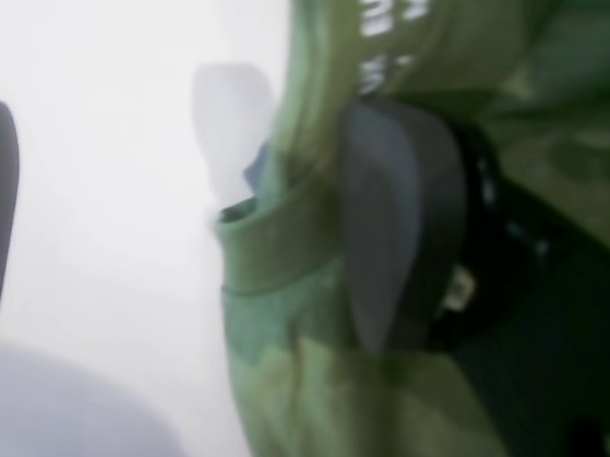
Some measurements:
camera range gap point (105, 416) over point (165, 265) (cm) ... 5.2
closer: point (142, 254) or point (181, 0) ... point (181, 0)
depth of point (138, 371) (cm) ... 25.1
